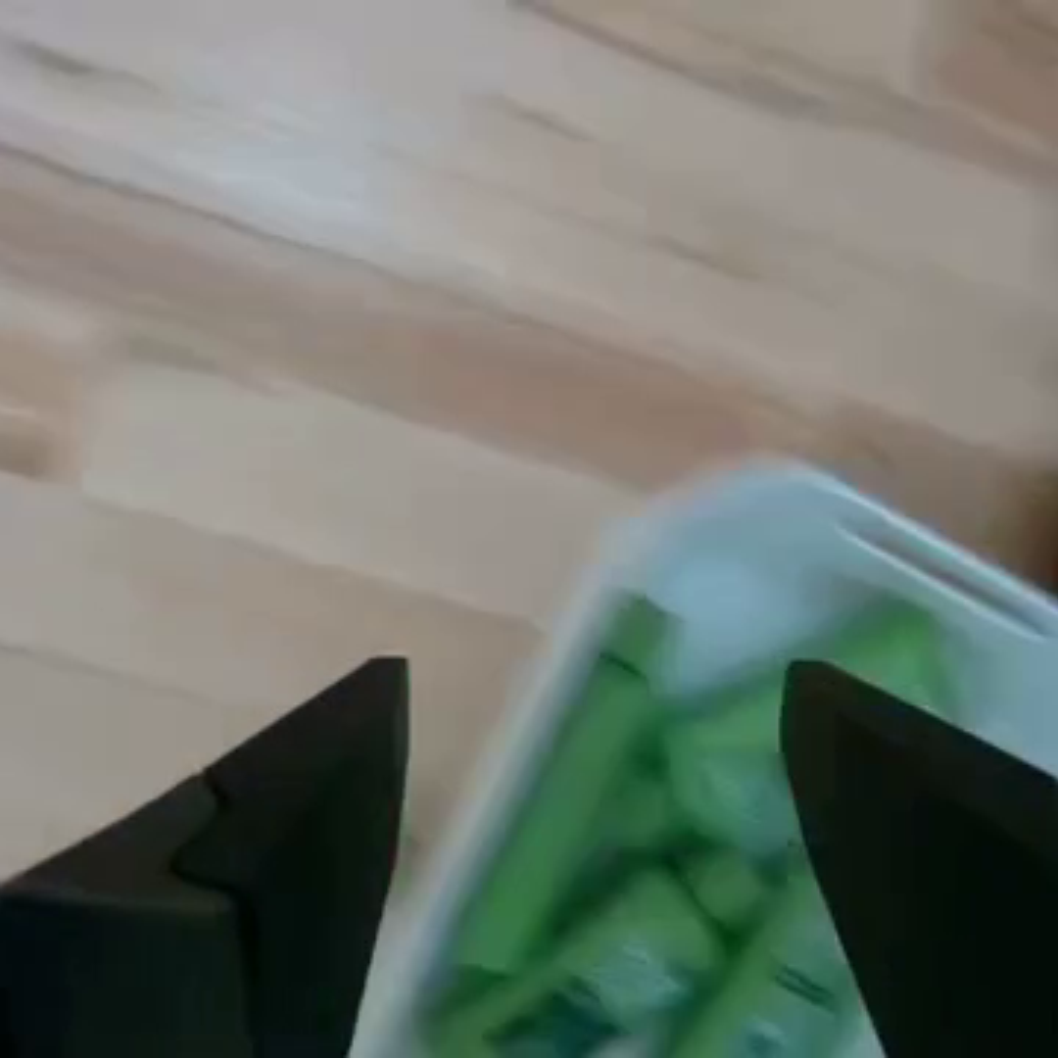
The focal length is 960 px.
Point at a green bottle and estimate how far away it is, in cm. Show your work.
Location: (553, 839)
Edge pixels: (484, 972), (665, 616)
Span in the image = √((665 − 484)² + (972 − 616)²) = 399 px
Real span ≈ 10.5 cm
Depth = focal length × real span ÷ span in the image = 960 × 10.5 ÷ 399 = 25.3 cm
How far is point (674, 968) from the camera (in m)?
0.250
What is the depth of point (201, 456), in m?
0.247
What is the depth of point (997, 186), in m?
0.266
